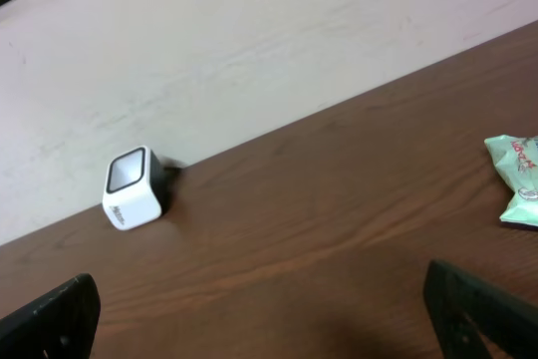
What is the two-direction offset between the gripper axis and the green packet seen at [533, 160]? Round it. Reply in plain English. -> The alignment correction needed for the green packet seen at [533, 160] in gripper coordinates is 0.24 m right and 0.03 m down.
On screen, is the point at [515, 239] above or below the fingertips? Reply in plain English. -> In the photo, the point at [515, 239] is above the fingertips.
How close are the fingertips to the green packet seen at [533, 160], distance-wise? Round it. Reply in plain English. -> Straight-line range from the fingertips to the green packet seen at [533, 160]: 0.30 m.
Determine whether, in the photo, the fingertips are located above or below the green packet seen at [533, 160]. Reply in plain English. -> In the photo, the fingertips are below the green packet seen at [533, 160].
